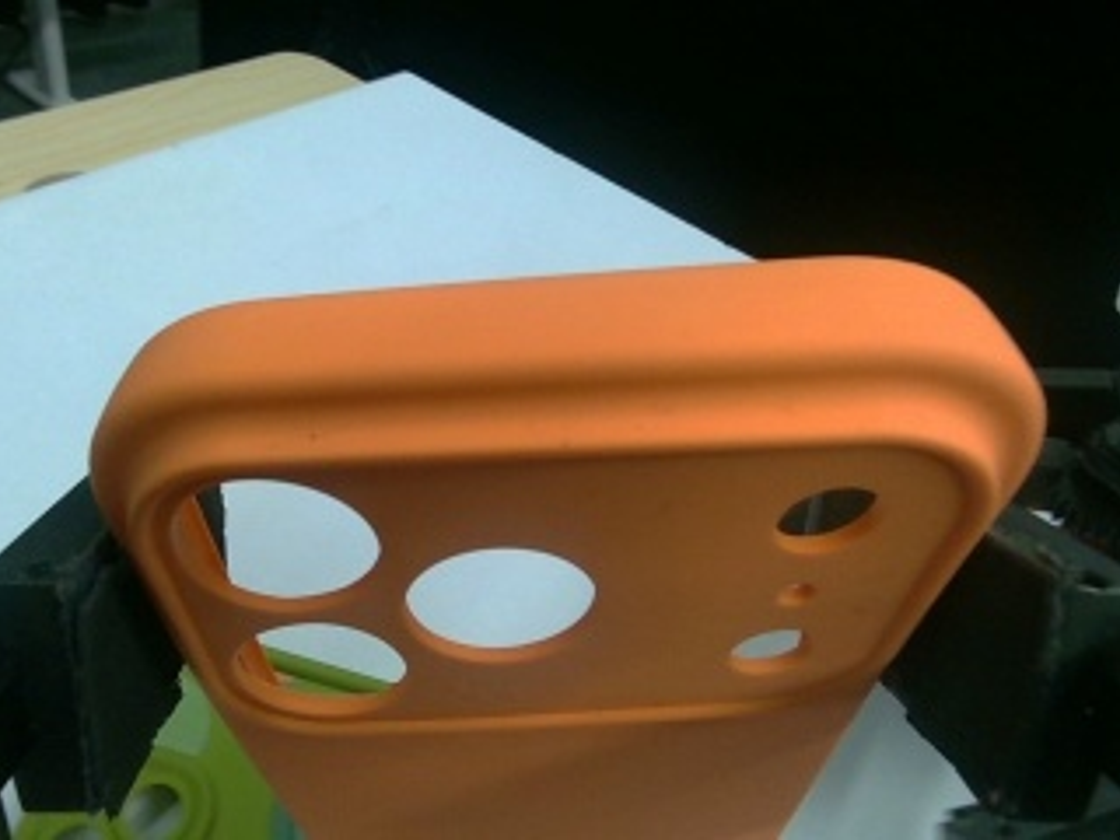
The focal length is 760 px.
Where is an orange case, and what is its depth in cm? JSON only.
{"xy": [600, 418], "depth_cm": 5.5}
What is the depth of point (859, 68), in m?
0.682
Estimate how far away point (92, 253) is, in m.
0.324
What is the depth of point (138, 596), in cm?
7.4
